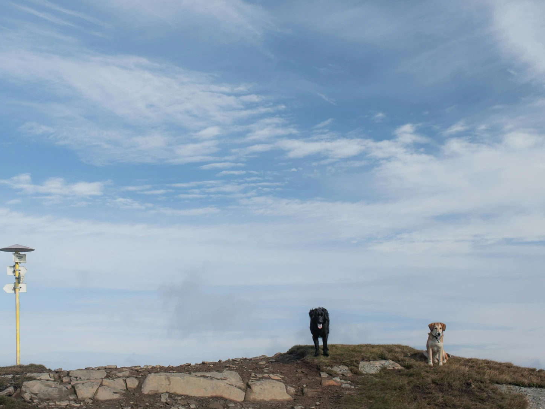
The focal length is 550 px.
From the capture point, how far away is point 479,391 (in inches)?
843

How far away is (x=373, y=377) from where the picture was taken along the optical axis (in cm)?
2227

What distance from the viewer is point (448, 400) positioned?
20.3 meters

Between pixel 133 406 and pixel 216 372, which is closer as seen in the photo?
pixel 133 406

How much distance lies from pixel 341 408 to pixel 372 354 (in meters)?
5.85

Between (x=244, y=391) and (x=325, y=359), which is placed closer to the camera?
(x=244, y=391)

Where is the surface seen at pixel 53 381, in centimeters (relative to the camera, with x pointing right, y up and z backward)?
(-751, -613, -1870)

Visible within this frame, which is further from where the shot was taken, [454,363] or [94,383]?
[454,363]

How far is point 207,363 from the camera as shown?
916 inches

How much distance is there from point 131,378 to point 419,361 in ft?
39.4

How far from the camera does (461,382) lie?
2184 cm

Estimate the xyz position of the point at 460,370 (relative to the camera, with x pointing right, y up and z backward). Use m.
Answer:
(7.43, -6.66, -22.87)

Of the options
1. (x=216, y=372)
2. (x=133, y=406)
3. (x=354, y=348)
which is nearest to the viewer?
(x=133, y=406)

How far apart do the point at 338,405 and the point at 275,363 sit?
4703 millimetres

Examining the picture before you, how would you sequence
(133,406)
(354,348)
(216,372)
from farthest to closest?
(354,348) → (216,372) → (133,406)

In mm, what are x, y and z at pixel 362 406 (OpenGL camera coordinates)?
(3018, -6921, -19390)

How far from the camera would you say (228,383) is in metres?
20.1

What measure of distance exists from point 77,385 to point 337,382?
9.57 m

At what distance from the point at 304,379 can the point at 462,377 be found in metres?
6.16

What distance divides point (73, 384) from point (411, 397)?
11.9m

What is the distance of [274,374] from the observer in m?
21.7

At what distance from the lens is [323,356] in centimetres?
2408

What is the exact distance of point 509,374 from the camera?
77.5 feet
